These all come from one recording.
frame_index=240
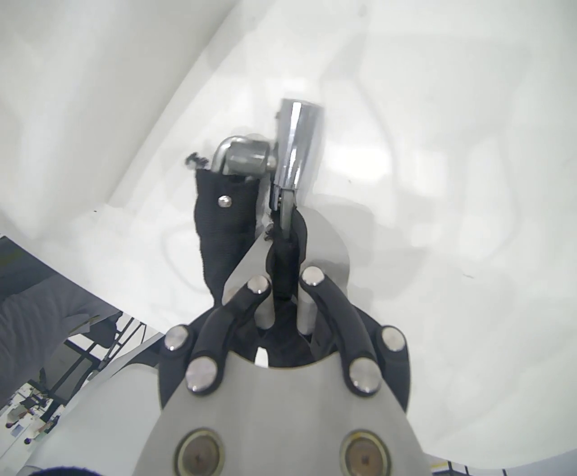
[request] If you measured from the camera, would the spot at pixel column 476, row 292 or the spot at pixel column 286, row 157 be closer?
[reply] the spot at pixel column 286, row 157
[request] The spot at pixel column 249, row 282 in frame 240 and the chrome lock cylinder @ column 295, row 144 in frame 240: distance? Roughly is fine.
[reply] roughly 6 centimetres
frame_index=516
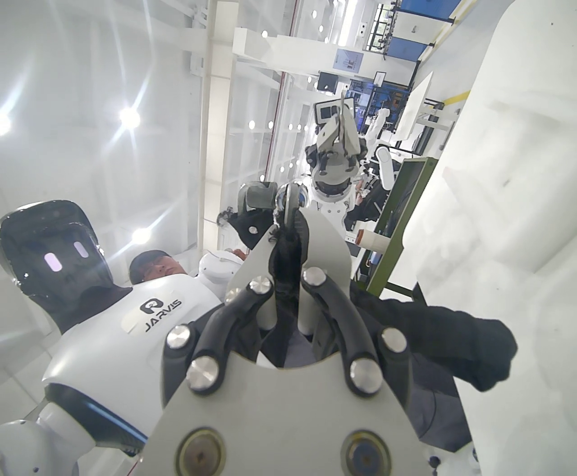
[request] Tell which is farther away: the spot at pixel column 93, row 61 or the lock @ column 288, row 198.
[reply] the spot at pixel column 93, row 61
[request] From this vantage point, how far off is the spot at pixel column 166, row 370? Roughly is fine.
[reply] roughly 6 centimetres
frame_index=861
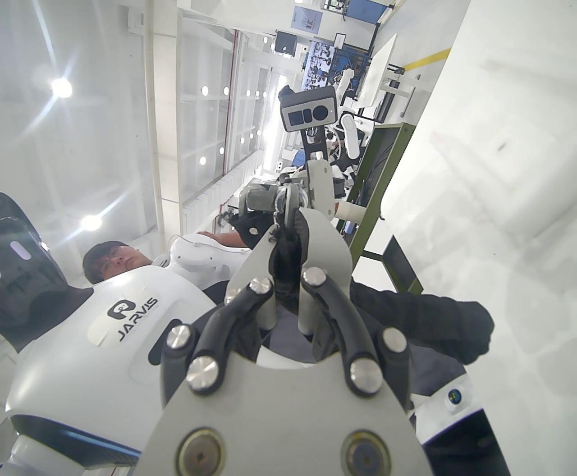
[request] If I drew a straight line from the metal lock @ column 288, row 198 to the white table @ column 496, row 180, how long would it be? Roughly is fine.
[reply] roughly 31 centimetres
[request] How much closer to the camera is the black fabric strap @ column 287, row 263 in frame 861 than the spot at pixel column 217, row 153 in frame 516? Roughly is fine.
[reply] 438 centimetres
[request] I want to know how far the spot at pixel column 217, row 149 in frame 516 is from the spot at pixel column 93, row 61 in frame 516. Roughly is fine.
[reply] roughly 225 centimetres
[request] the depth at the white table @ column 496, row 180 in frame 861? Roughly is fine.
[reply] roughly 27 centimetres
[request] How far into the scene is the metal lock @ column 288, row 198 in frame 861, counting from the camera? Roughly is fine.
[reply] roughly 12 centimetres
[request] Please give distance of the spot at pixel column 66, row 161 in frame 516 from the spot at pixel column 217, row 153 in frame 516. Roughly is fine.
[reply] roughly 244 centimetres
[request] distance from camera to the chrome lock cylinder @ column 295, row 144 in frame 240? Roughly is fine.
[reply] roughly 9 centimetres
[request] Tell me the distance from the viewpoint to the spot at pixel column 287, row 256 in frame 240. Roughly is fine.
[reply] roughly 11 centimetres
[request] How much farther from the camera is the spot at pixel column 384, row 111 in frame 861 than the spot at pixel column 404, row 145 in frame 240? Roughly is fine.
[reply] 275 centimetres
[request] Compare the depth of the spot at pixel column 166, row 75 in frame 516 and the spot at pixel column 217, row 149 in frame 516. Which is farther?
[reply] the spot at pixel column 217, row 149 in frame 516
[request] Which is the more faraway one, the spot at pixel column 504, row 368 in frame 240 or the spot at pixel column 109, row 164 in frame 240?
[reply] the spot at pixel column 504, row 368 in frame 240
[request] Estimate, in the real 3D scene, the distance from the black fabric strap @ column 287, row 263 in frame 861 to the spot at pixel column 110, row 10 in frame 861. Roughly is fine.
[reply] roughly 487 centimetres
